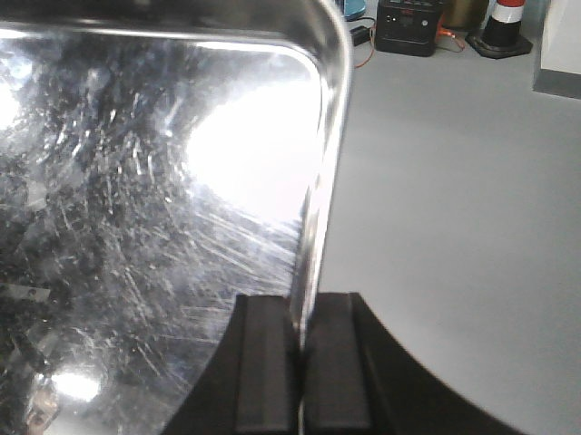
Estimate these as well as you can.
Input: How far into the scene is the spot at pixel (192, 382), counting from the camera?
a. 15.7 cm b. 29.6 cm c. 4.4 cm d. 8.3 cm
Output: a
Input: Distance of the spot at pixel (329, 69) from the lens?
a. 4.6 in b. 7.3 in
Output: b
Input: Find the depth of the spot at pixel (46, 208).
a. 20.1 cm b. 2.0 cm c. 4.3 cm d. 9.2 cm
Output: a
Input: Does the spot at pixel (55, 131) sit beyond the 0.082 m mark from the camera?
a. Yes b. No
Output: a
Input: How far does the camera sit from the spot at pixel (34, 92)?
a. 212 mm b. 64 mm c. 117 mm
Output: a
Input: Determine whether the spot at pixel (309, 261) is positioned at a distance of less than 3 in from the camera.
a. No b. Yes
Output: a
